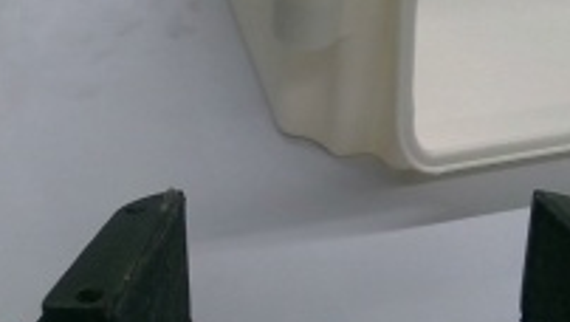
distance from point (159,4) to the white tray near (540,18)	7 in
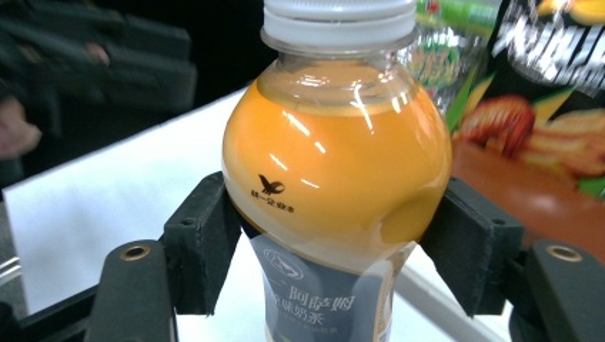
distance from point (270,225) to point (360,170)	1 in
